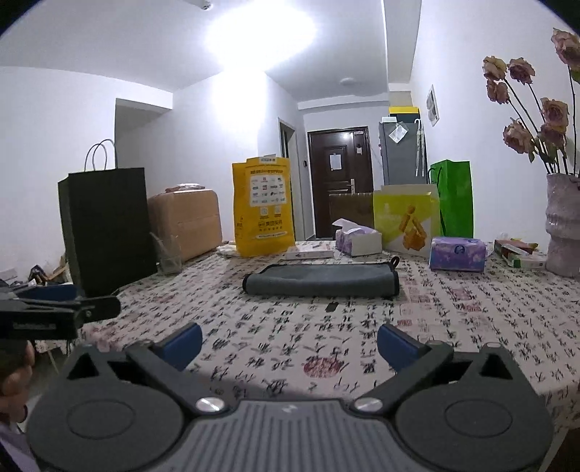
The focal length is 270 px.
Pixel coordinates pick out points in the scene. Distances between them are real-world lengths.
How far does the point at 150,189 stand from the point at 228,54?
2271mm

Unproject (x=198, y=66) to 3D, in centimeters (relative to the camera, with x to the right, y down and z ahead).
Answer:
(-118.7, -247.9, 262.2)

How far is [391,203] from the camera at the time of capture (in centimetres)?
72.7

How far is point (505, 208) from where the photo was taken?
3.022 ft

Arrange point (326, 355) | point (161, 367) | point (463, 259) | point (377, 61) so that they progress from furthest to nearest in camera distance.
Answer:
point (377, 61)
point (463, 259)
point (326, 355)
point (161, 367)

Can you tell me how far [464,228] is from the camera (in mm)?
648

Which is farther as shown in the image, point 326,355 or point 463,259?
point 463,259

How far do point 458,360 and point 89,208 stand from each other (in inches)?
29.55

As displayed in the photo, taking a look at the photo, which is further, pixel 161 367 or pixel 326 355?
pixel 326 355

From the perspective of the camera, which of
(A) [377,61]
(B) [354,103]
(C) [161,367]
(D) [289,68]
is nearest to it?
(C) [161,367]

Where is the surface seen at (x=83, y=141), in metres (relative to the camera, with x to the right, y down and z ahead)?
(-2.183, -1.259, 1.975)

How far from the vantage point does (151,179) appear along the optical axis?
3566 mm

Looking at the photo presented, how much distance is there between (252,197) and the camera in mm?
791

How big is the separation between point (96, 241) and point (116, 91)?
305.9 cm

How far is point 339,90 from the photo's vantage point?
12.866 ft

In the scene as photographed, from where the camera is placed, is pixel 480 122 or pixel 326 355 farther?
pixel 480 122

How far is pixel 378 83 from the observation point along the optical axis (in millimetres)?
3512

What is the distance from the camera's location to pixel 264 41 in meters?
2.285

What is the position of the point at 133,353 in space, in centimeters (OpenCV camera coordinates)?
(-5.2, 3.0, 7.4)

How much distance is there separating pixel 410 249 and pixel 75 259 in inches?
35.37

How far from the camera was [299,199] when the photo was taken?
456.7 cm

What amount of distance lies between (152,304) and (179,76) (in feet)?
11.871

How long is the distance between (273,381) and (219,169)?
3321 mm
